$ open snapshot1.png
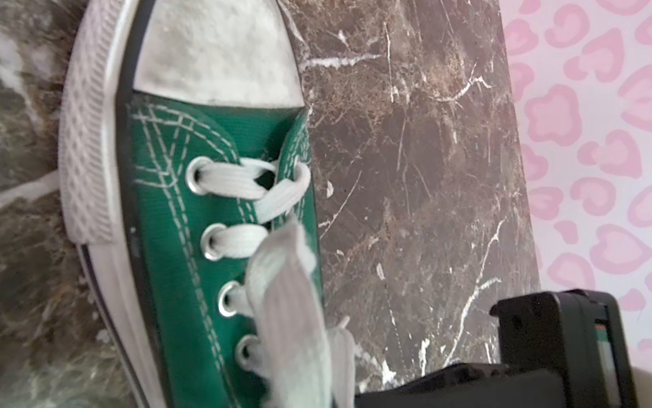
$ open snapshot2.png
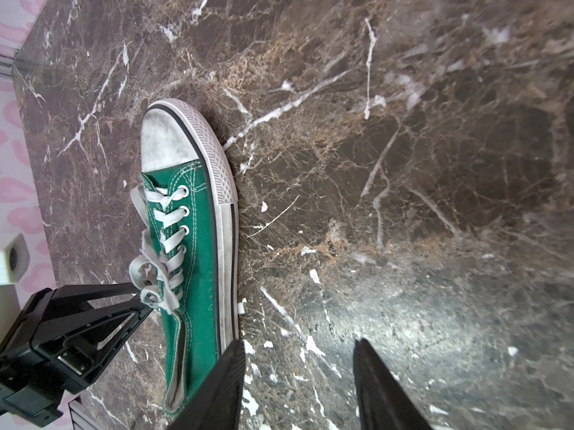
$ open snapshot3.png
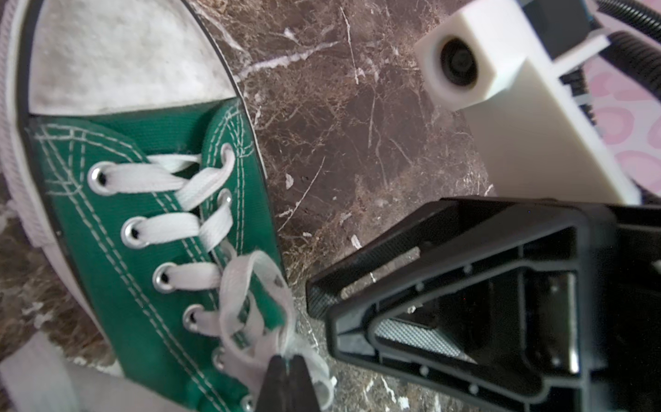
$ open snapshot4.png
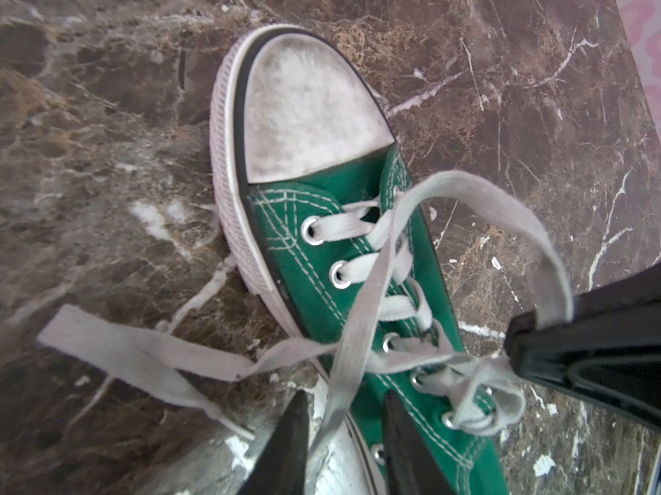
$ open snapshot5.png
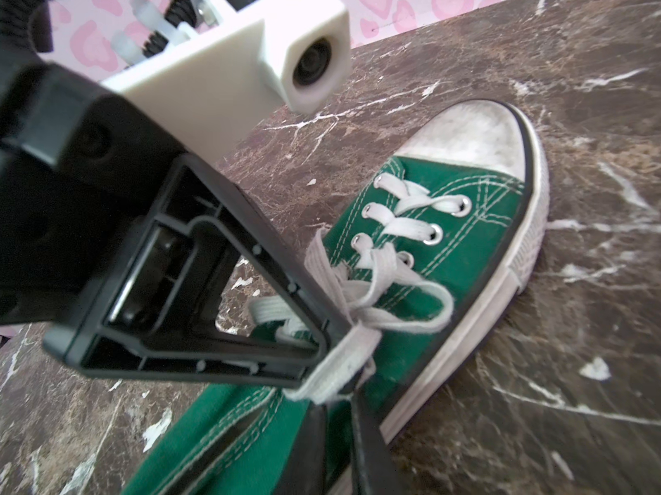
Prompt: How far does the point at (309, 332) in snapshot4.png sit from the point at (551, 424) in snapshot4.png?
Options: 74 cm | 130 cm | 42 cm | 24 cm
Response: 24 cm

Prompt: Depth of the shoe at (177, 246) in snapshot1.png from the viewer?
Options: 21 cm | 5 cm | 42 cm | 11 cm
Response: 11 cm

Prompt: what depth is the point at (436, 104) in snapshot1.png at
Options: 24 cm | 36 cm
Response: 36 cm

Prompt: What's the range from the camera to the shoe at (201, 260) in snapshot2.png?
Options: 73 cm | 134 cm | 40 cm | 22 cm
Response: 22 cm

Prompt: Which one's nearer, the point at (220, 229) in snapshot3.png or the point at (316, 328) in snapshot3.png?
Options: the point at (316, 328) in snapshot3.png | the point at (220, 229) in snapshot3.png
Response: the point at (220, 229) in snapshot3.png

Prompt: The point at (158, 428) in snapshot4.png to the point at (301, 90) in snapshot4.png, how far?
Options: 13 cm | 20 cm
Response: 13 cm

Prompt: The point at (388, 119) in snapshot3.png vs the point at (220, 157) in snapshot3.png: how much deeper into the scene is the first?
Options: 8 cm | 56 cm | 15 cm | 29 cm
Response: 15 cm

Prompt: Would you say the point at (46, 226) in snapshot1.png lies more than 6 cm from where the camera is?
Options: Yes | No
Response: Yes

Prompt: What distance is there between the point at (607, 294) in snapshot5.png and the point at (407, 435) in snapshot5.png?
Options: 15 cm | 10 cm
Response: 10 cm

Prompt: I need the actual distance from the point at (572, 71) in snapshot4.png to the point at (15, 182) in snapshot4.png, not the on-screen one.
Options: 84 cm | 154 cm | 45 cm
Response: 45 cm

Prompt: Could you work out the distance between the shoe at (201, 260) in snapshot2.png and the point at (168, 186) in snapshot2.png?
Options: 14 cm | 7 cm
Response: 7 cm

